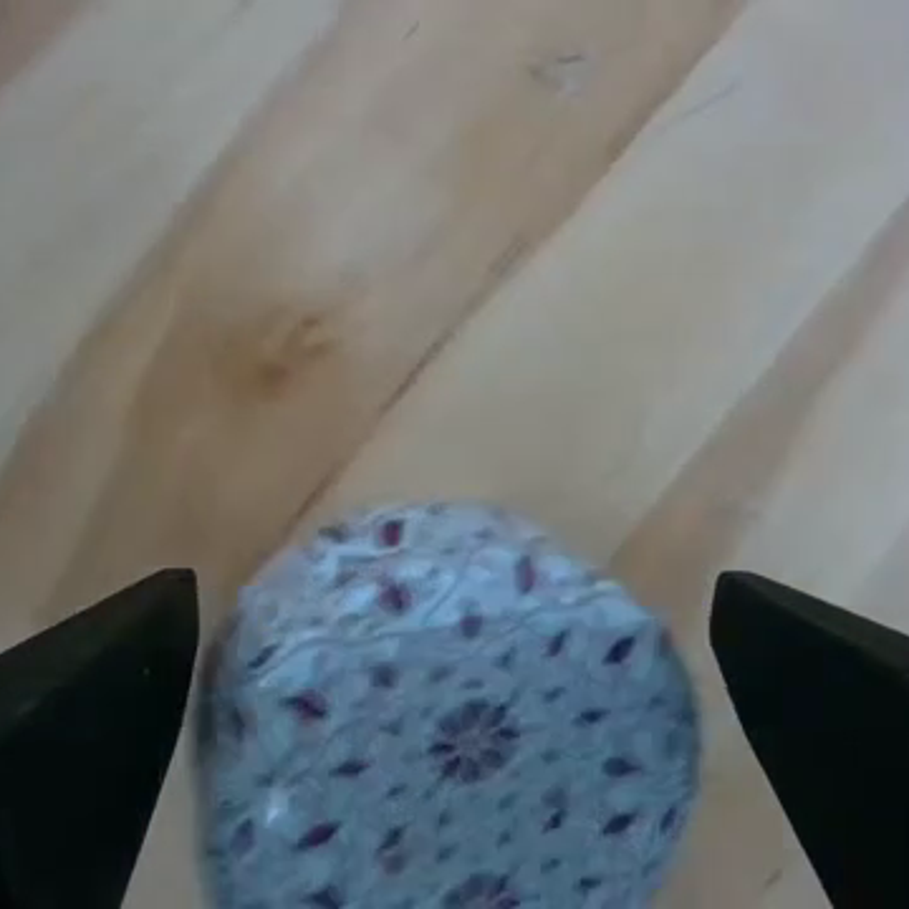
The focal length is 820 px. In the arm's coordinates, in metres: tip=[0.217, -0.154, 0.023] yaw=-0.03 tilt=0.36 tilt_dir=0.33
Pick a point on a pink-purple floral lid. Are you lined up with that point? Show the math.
Pink-purple floral lid: pixel (448, 730)
Spot straight below the gripper: (461, 605)
Offset right in the image ~ -0.010 m
Offset up in the image ~ -0.007 m
Image right, in the arm's axes = (cos(yaw), sin(yaw)) = (cos(-0.03), sin(-0.03)) = (1.000, -0.030)
Image up, in the arm's axes = (-sin(yaw), cos(yaw)) = (0.030, 1.000)
Move = offset right * image right + offset up * image up = -0.010 * (1.000, -0.030) + (-0.007) * (0.030, 1.000) = (-0.010, -0.007) m
New position = tip + move = (0.217, -0.154) + (-0.010, -0.007) = (0.207, -0.161) m
Length of the move = sqrt((-0.010)**2 + (-0.007)**2) = 0.012 m
Lined up (within 0.02 m)? 0.012 < 0.02, so yes
